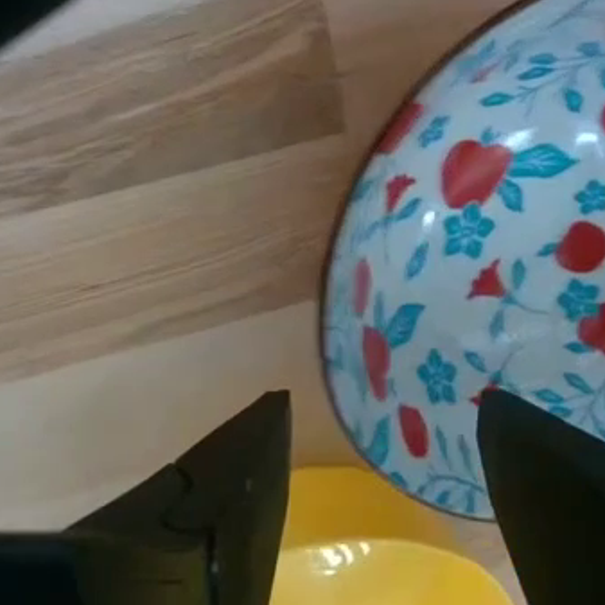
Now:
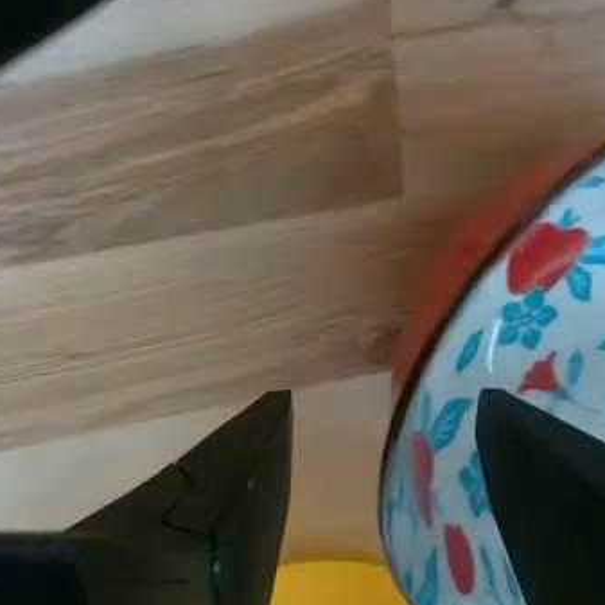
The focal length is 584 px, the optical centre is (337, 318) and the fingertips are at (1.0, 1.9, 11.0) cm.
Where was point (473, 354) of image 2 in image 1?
[421, 264]
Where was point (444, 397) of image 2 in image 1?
[396, 302]
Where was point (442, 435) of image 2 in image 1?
[397, 334]
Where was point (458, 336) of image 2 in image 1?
[405, 248]
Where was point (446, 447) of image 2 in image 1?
[402, 345]
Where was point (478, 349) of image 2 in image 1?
[425, 259]
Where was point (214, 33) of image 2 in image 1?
[175, 2]
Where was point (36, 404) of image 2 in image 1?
[62, 332]
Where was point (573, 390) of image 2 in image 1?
[518, 294]
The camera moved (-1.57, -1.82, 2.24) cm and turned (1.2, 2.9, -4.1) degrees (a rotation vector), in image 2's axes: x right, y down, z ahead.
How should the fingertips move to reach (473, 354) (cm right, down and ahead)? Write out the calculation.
Match in image 1: (421, 264)
Lens distortion: small
With the camera's turn undone = (421, 264) rotated by (-1.2, -2.9, 4.1) degrees = (394, 282)
Disparity in x = 394 - 473 = -79 px
Pixels from centre = 394 - 337 = 57 px
Depth = (focal length * move right - pixels from centre * move ahead) / disparity = (584 * (-1.57) - 57 * 2.24) / (-79) = (-916.88 - 127.68) / (-79) = -1044.56 / (-79) = 13.2 cm
Right of the camera = (x - centre x) * depth / focal length = (473 - 337) * 13.2 / 584 = 3.1 cm
Down from the camera = (y - centre y) * depth / focal length = (354 - 318) * 13.2 / 584 = 0.8 cm
From the fingertips = (right, down, depth) - fingertips = (3.1, 0.8, 13.2) - (1.0, 1.9, 11.0) = (2.1, -1.1, 2.2) cm
Between the fingers? no
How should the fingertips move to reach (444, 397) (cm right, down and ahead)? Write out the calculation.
Match in image 1: (396, 302)
Lens distortion: small
With the camera's turn undone = (396, 302) rotated by (-1.2, -2.9, 4.1) degrees = (367, 317)
Disparity in y = 317 - 397 = -80 px
Pixels from centre = 317 - 318 = -1 px
Depth = (focal length * move down - pixels from centre * move ahead) / disparity = (584 * (-1.82) - (-1) * 2.24) / (-80) = (-1062.88 - (-2.24)) / (-80) = -1060.64 / (-80) = 13.3 cm
Right of the camera = (x - centre x) * depth / focal length = (444 - 337) * 13.3 / 584 = 2.4 cm
Down from the camera = (y - centre y) * depth / focal length = (397 - 318) * 13.3 / 584 = 1.8 cm
From the fingertips = (right, down, depth) - fingertips = (2.4, 1.8, 13.3) - (1.0, 1.9, 11.0) = (1.4, -0.1, 2.3) cm
Between the fingers? no
